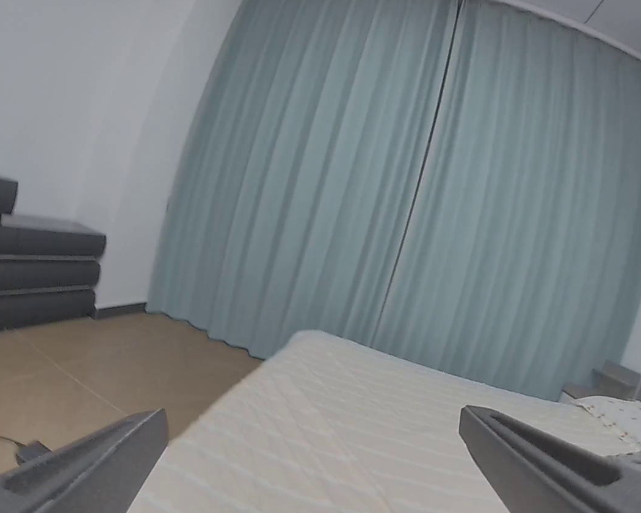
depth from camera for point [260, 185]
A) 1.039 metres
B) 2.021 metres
B)
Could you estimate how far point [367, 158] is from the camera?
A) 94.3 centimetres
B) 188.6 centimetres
B)
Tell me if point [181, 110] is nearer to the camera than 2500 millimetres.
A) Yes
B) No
A)
